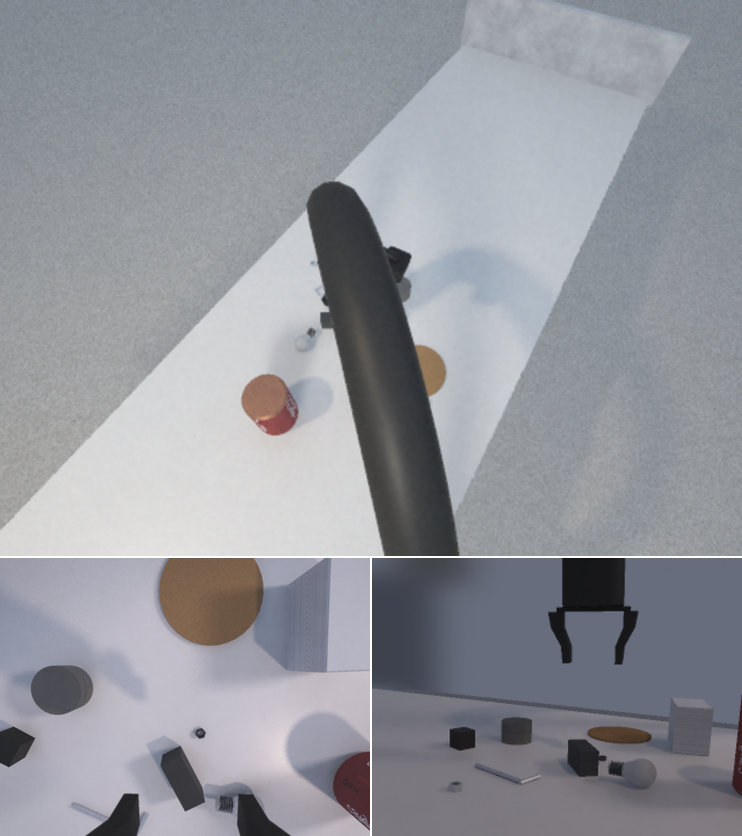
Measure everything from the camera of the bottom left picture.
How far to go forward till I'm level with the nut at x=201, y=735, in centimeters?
Around 12 centimetres
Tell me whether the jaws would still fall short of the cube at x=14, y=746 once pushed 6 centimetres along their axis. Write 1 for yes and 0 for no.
1
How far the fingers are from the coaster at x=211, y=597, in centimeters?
Around 19 centimetres
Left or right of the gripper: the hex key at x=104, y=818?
Left
